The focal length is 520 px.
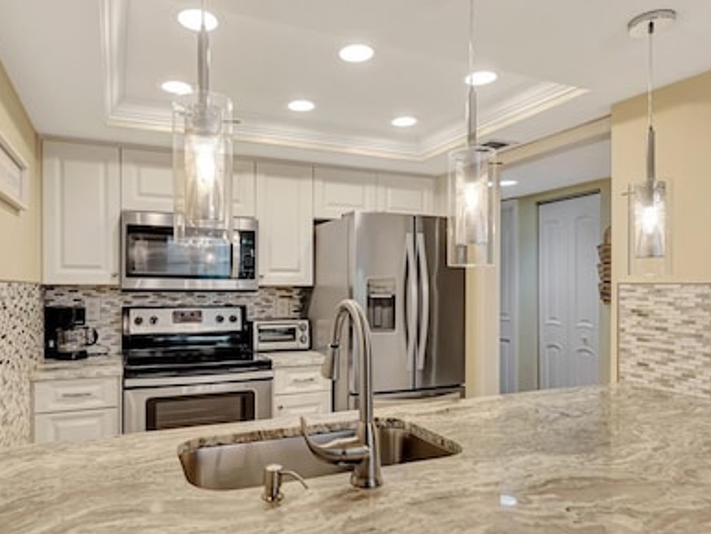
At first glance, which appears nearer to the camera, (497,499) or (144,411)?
(497,499)

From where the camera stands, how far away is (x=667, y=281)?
2046 mm

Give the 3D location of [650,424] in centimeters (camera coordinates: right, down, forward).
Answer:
(81, 44, 149)

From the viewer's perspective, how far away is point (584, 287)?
4.38 meters

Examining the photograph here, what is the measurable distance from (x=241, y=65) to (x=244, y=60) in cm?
6

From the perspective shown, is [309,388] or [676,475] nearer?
[676,475]

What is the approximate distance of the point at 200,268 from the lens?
2.91m

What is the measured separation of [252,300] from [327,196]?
843mm

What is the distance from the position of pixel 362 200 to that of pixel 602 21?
207cm

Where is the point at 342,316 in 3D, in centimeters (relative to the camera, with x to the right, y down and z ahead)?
(-3, 11, 115)

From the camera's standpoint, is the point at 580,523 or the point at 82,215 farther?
the point at 82,215

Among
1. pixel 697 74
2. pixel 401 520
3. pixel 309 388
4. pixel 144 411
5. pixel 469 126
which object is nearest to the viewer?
pixel 401 520

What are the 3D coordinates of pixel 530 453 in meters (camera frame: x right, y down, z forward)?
(0.39, 0.42, 1.19)

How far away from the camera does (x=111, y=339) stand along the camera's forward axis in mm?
2989

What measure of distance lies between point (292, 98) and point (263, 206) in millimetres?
812

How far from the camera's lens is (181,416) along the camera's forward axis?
261cm

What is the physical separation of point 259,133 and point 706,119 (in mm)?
2027

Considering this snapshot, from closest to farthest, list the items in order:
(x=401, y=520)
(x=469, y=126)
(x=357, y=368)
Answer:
(x=401, y=520) < (x=357, y=368) < (x=469, y=126)

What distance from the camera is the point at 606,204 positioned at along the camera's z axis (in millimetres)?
4171

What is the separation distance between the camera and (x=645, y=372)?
82.7 inches

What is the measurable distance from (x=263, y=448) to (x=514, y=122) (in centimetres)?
199

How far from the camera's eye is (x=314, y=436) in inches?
54.9

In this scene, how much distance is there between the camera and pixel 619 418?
154 cm
